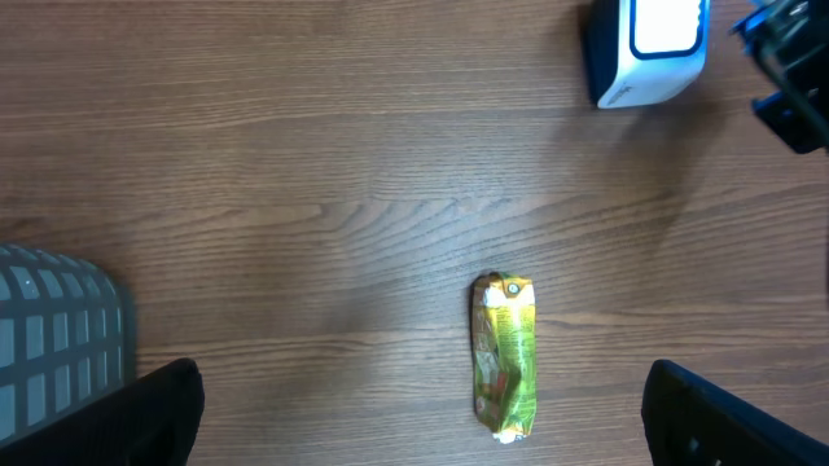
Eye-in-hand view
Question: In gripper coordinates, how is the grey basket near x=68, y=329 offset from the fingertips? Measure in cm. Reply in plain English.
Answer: It's 23.5cm to the left, 10.9cm down and 15.2cm forward.

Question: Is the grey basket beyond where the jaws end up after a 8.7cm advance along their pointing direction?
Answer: yes

